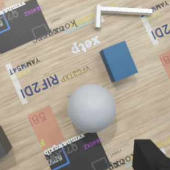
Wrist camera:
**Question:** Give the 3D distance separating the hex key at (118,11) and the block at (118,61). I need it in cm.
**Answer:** The straight-line distance between the hex key at (118,11) and the block at (118,61) is 7 cm.

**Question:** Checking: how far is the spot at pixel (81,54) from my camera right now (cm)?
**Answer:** In this image, the depth of the spot at pixel (81,54) is roughly 31 cm.

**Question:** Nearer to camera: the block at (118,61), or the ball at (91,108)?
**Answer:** In the comparison between the block at (118,61) and the ball at (91,108), the closer to the camera is the ball.

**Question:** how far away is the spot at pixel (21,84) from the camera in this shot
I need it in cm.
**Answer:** The spot at pixel (21,84) has a depth from the camera of 30 cm.

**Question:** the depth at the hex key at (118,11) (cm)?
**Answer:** The range from the camera to the hex key at (118,11) is 31 cm.

